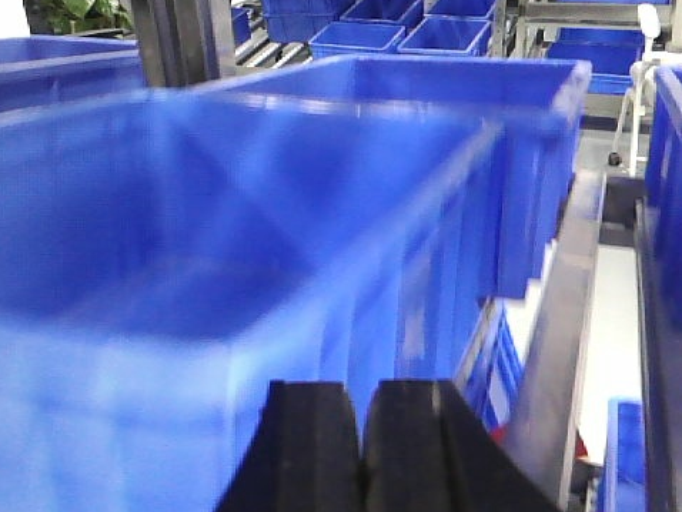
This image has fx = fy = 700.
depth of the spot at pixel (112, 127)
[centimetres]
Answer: Somewhere near 59.0 centimetres.
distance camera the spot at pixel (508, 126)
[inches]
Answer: The depth is 21.5 inches.
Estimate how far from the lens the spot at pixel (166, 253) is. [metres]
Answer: Its depth is about 0.685 metres.
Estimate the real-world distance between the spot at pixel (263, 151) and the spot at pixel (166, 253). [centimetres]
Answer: approx 15.1 centimetres
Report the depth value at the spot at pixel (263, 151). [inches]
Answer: Close to 24.3 inches.
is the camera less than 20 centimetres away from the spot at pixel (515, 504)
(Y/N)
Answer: Y
